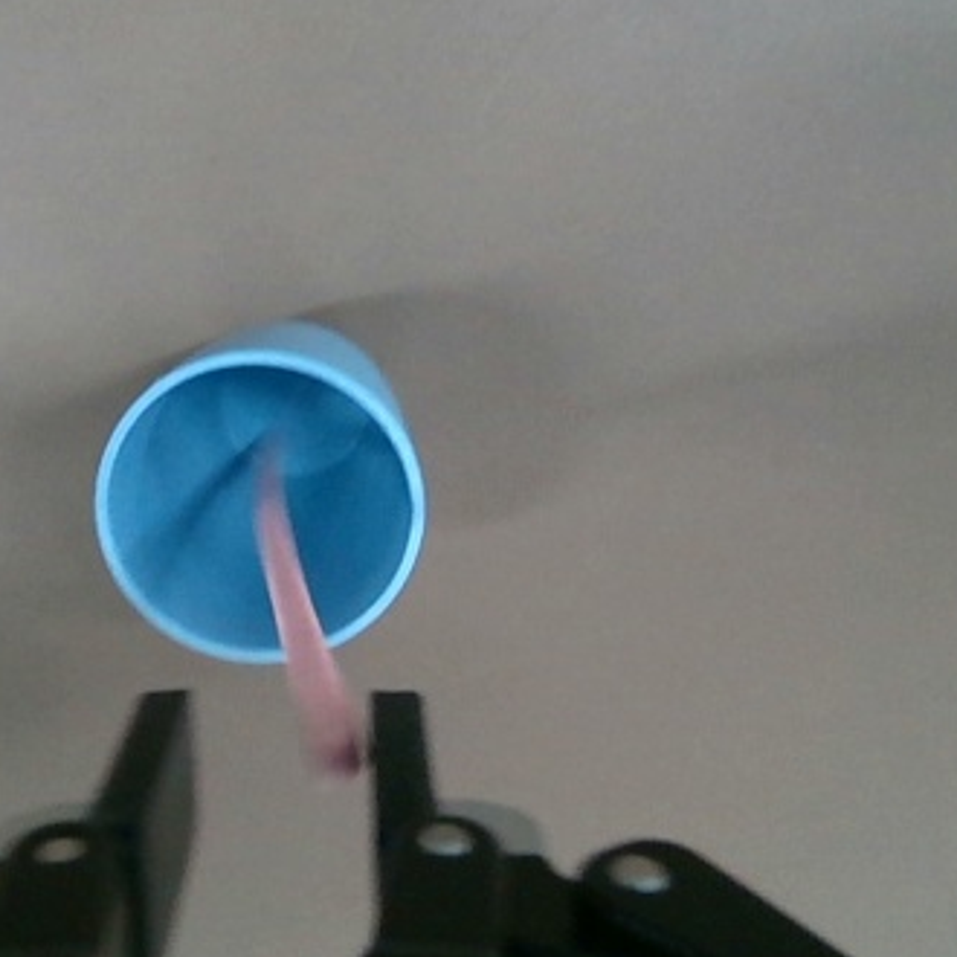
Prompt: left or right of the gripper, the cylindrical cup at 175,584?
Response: left

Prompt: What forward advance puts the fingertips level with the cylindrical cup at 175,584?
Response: ~13.4 centimetres

